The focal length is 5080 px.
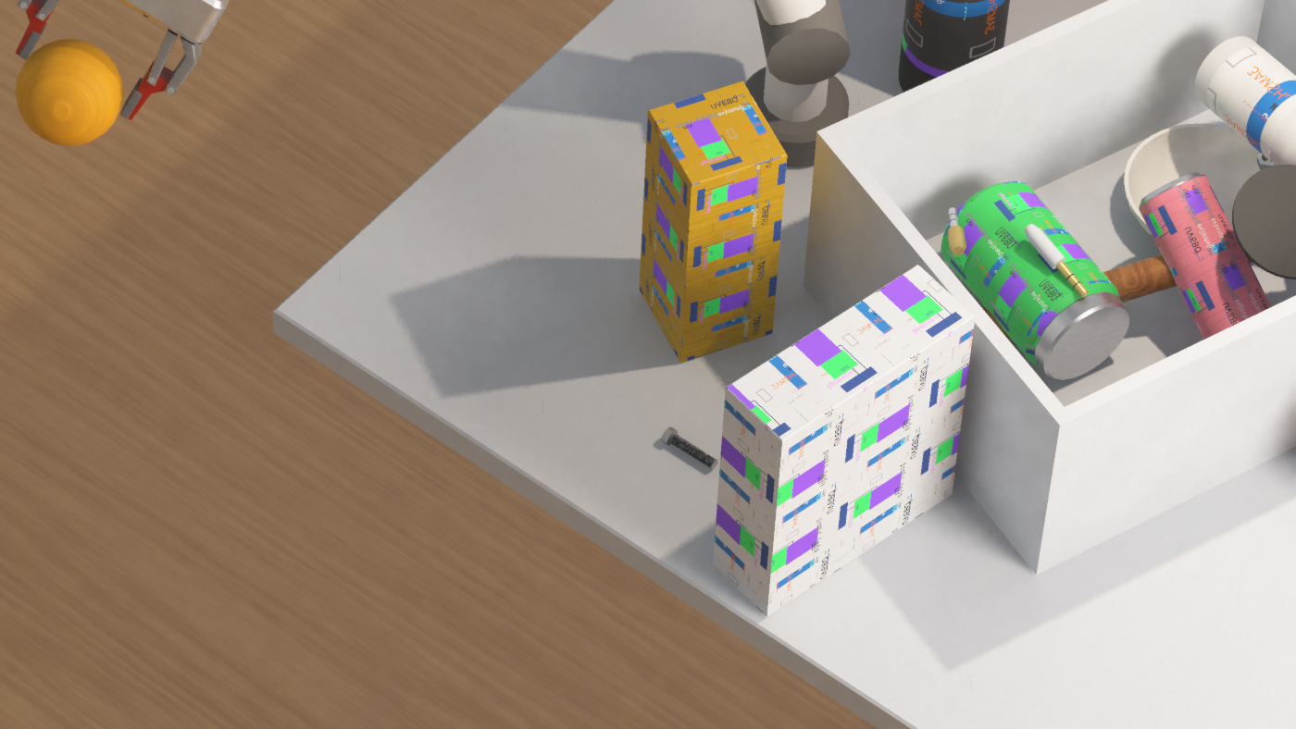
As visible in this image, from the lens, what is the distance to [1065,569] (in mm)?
3528

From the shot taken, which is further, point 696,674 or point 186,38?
point 696,674

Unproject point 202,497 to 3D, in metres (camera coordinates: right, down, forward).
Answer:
(-0.407, 0.121, 4.640)

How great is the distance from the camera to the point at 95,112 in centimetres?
359.4

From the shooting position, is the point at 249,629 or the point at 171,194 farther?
the point at 171,194

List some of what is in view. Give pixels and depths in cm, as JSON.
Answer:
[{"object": "box", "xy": [711, 221], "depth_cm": 351.7}, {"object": "jar", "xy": [1033, 286], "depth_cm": 358.6}]

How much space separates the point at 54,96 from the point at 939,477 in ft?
2.229

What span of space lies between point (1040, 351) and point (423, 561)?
3.748 feet

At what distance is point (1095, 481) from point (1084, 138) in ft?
1.154

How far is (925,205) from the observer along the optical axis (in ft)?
12.044

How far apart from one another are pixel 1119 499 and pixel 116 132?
1.662 m

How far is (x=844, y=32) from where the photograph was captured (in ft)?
11.994

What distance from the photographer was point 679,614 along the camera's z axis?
4.576m

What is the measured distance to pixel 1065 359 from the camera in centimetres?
359.7

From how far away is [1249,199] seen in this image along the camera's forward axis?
3.559 metres

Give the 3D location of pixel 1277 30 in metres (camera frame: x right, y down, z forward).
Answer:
(0.462, -0.245, 3.729)

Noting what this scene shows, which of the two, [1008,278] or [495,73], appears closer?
[1008,278]

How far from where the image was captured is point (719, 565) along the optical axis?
351.3cm
